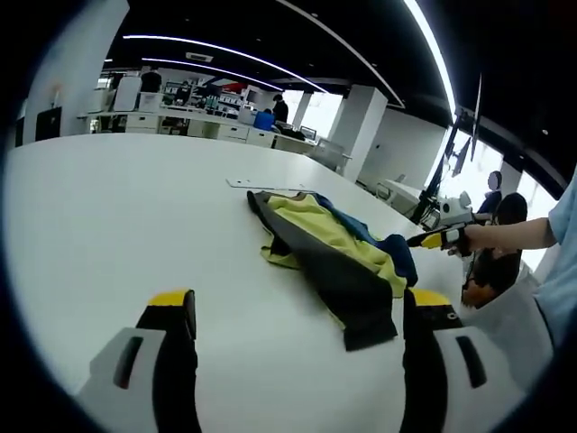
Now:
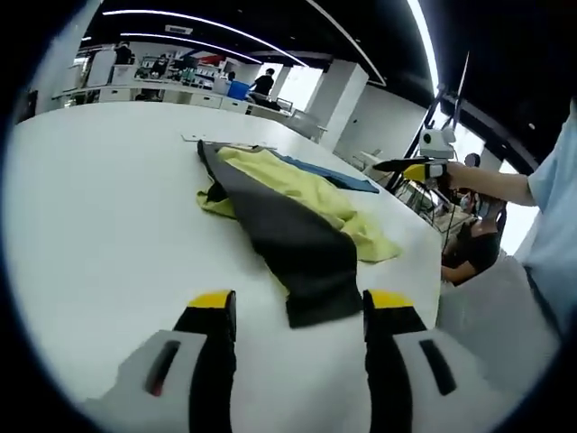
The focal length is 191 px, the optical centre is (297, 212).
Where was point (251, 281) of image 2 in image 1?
[317, 320]
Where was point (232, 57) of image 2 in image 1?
[253, 84]
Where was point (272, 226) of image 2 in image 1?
[332, 278]
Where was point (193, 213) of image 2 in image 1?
[258, 265]
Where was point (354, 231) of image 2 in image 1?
[388, 273]
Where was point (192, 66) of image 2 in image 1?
[215, 93]
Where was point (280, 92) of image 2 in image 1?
[303, 119]
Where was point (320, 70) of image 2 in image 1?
[340, 96]
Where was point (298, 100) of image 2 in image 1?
[321, 128]
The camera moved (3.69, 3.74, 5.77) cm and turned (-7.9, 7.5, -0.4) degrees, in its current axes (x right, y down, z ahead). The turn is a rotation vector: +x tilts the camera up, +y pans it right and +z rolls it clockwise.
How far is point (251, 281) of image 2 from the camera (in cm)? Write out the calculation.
Match in image 1: (317, 320)
Lens distortion: too large to triangulate
Depth by eye ≈ 16.1 cm
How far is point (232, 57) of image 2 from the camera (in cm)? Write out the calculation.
Match in image 1: (253, 84)
Lens distortion: too large to triangulate
Depth by eye ≈ 467.3 cm
